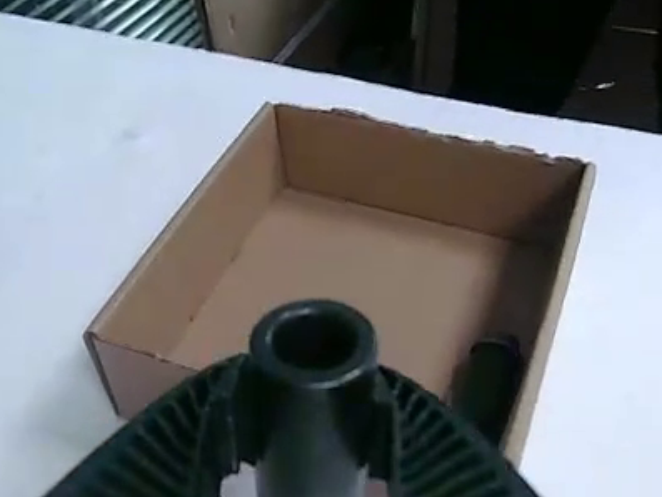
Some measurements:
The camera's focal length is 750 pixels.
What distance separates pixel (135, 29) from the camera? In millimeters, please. 1163
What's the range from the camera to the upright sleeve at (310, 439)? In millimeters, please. 122
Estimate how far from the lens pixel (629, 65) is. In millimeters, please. 1629
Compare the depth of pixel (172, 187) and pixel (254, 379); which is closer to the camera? pixel (254, 379)
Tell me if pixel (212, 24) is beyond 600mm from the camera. yes
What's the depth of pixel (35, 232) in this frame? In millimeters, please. 370
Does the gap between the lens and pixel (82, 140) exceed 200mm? yes
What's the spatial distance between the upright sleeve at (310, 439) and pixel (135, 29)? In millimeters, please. 1143
